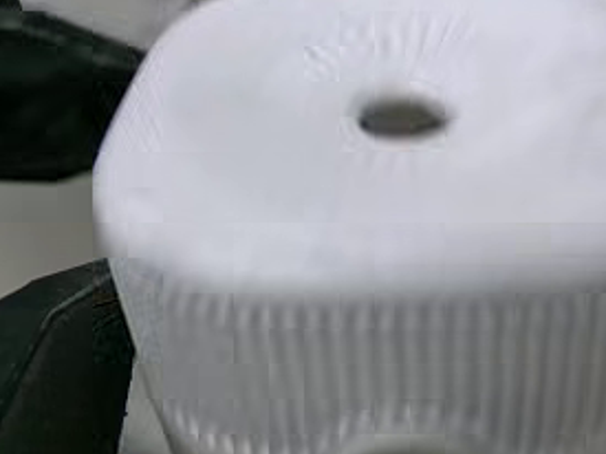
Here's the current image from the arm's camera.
**Depth to the white mosquito repellent heater @ (410, 210), please.**
Roughly 69 millimetres

**I need to know if the point at (582, 115) is closer than 40 millimetres to the camera.**
No

**If I'm looking through this camera, how far away is the point at (397, 276)?**
Roughly 65 millimetres

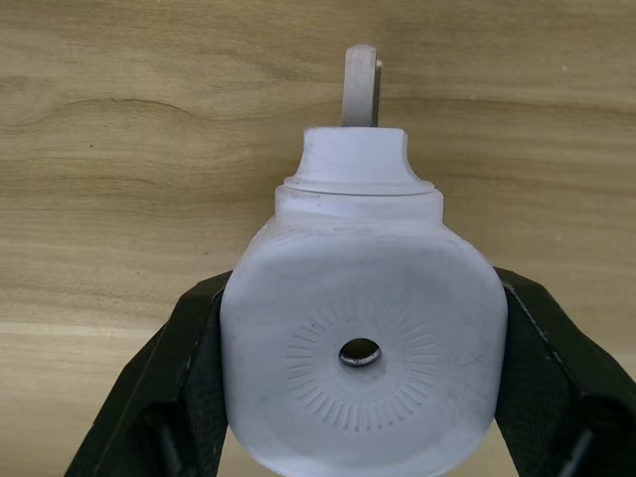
**Depth to the point at (109, 331), please.**
Roughly 136 millimetres

**I need to know if the white heater @ (360, 342) is closer than 180 millimetres to the camera.**
Yes

**If I'm looking through this camera, how far away is the point at (364, 417)?**
Roughly 79 millimetres

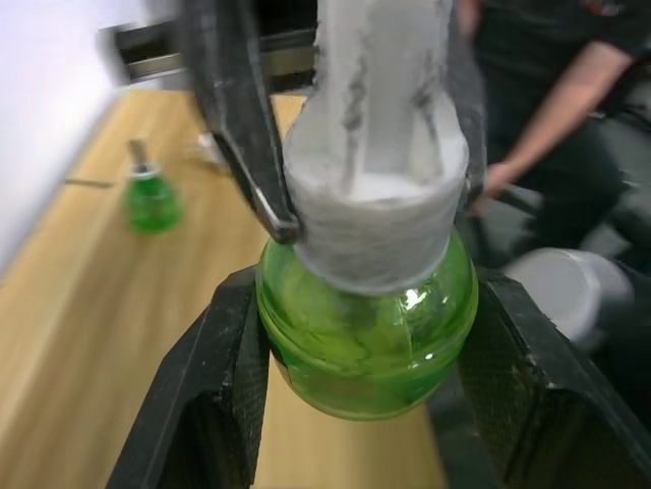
**Depth to the person @ (571, 92), please.**
Roughly 827 millimetres

**I need to know if the point at (232, 68) is closer than 40 millimetres to the camera.**
No

**If I'm looking through this camera, how far away is the point at (444, 291)?**
Roughly 69 millimetres

